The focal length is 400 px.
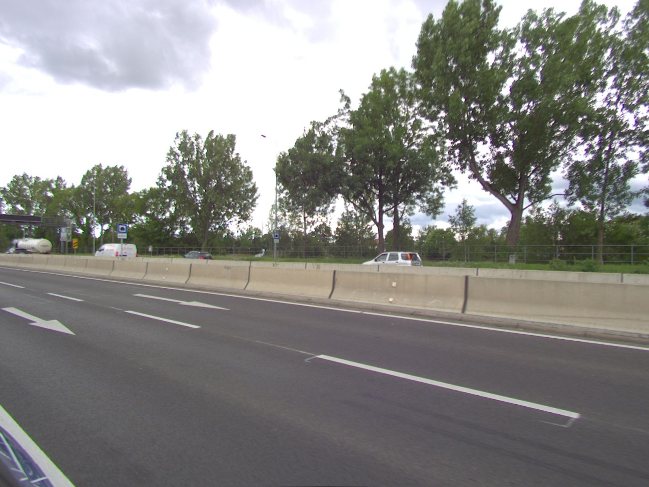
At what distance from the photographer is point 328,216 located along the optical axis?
47.6m

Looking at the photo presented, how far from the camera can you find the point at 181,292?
12759 mm

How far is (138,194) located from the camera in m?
64.5

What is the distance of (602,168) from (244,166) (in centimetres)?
4271

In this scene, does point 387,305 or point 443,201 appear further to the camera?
point 443,201

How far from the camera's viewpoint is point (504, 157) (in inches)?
1217

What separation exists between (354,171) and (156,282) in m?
15.6

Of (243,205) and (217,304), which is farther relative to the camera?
(243,205)

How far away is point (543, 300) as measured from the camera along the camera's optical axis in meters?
7.18

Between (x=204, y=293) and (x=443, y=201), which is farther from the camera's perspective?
(x=443, y=201)

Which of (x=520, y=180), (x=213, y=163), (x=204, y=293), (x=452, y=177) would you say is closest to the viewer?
(x=204, y=293)

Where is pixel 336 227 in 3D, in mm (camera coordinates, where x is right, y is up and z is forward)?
(1380, 1813, 47127)

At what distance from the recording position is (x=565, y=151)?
30.4 m

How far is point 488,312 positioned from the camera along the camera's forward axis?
25.2 feet

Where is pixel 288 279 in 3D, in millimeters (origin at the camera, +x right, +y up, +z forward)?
(-1029, -1004, 11558)

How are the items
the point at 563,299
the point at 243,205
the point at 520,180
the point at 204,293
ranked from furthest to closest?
the point at 243,205, the point at 520,180, the point at 204,293, the point at 563,299

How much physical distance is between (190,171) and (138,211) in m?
15.7

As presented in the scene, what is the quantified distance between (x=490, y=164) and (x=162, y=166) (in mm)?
41012

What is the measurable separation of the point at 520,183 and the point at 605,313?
1060 inches

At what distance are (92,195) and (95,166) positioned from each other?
5.42 m

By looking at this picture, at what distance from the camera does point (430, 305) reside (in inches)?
335

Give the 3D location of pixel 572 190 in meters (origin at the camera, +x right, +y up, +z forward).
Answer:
(18.13, 3.77, 29.41)

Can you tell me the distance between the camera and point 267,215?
54065mm
